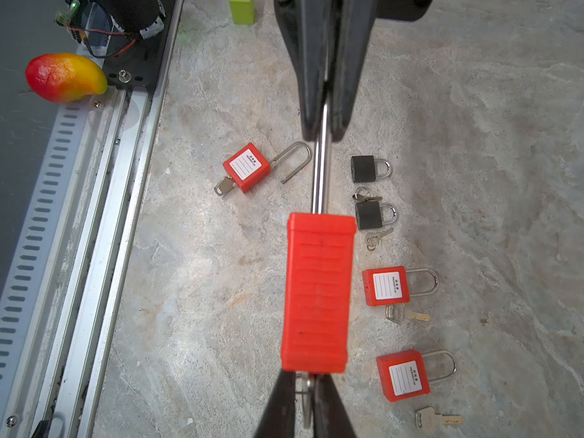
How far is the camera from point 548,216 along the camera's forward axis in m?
0.314

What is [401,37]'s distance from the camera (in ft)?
1.249

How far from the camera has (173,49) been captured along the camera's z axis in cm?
37.6

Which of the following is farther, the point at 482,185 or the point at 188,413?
the point at 482,185

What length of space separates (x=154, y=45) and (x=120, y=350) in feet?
1.230

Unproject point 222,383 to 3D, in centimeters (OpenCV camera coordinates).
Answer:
(-7.7, 17.2, 26.9)

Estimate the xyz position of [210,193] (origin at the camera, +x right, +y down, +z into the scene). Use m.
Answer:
(-0.105, -0.029, 0.323)

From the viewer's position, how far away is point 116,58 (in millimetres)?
353

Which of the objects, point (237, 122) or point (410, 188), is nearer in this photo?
point (410, 188)

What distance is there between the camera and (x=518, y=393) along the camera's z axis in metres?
0.263

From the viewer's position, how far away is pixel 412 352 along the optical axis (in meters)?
0.263

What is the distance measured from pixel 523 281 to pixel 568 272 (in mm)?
61

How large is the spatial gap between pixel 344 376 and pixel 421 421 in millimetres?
95

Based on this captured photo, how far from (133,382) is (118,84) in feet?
1.156

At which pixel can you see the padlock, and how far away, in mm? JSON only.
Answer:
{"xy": [316, 292], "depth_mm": 72}

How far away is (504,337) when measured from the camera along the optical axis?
27.8cm

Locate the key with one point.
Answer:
[306,394]

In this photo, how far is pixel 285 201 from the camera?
32.0 centimetres

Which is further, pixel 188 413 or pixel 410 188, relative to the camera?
pixel 410 188
